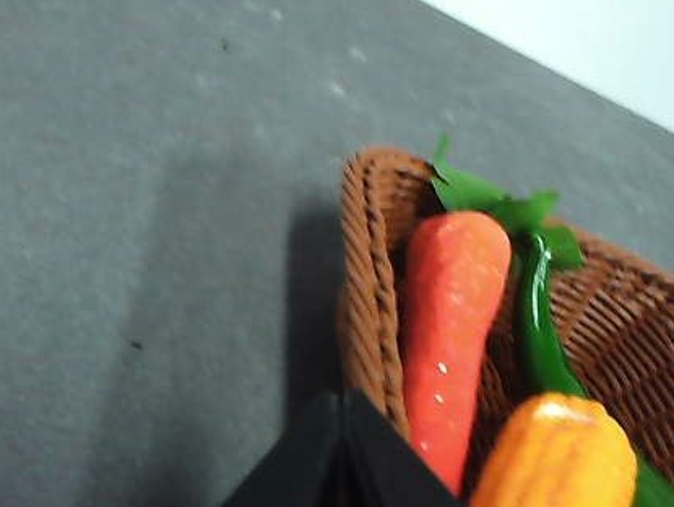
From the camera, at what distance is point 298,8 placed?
0.553 m

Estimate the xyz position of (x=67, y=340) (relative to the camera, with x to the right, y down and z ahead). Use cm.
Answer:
(-9.0, 2.9, 25.0)

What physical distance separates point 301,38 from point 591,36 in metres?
0.376

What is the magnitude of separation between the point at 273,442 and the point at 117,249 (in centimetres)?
9.7

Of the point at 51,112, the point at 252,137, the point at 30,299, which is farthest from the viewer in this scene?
the point at 252,137

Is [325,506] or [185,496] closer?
[325,506]

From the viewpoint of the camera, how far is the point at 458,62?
0.648 meters

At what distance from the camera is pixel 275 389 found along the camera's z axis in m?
0.278

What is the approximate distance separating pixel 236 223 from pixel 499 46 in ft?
1.645

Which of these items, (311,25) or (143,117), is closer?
(143,117)

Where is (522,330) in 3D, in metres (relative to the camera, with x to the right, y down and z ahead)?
(0.079, 0.033, 0.315)

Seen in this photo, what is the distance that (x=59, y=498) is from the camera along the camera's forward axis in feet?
0.697

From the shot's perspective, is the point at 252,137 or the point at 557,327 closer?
the point at 557,327

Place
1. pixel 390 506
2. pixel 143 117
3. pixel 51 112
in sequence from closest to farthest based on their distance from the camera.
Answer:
pixel 390 506 < pixel 51 112 < pixel 143 117

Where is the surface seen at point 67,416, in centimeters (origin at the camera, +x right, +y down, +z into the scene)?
(-8.3, 5.0, 23.1)

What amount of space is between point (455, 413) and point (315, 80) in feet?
0.943

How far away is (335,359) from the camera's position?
305 mm

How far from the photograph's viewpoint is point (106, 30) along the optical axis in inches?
15.68

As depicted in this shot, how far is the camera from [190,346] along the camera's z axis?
0.896ft

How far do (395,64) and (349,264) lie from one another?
1.178 feet

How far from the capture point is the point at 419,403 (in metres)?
0.251

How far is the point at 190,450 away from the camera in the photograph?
0.244 meters

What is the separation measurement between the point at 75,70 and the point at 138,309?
0.487ft
